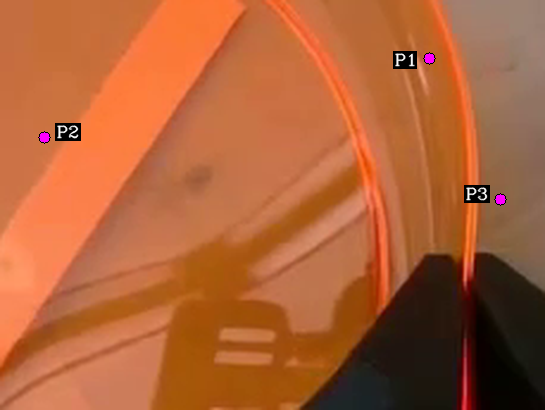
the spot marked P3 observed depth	10.0 centimetres
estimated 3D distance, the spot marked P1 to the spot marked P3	2.2 centimetres
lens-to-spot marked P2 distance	12.3 centimetres
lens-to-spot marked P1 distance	10.5 centimetres
